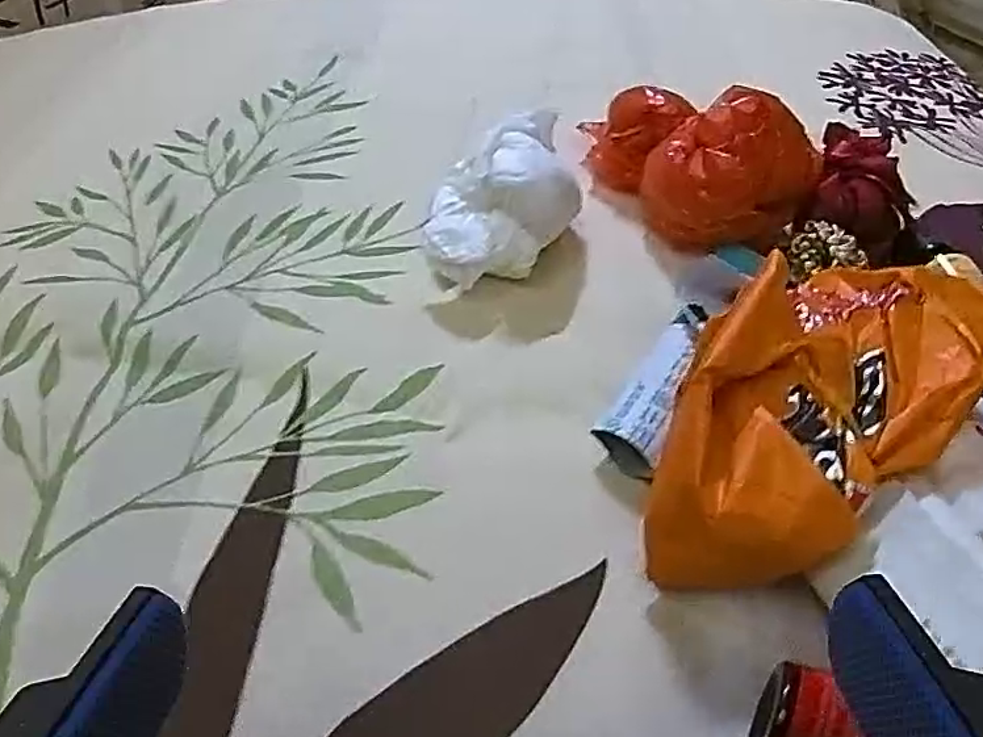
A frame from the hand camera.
the white tissue located at 513,192 observed depth (mm) = 217
the red-orange bag located at 907,347 range from camera (mm) = 158
the white tissue located at 513,192 physical width (mm) = 48
